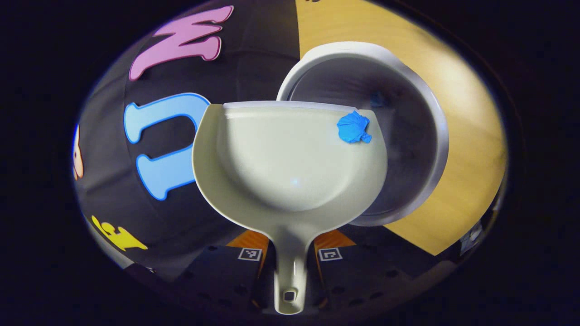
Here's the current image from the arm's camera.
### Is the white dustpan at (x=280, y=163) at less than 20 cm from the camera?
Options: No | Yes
Yes

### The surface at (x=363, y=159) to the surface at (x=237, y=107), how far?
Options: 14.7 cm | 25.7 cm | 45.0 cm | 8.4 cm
14.7 cm

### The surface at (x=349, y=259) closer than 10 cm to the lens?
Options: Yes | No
Yes

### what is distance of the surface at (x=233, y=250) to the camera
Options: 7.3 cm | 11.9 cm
7.3 cm

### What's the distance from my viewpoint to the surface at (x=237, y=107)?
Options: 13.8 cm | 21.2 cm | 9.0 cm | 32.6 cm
13.8 cm

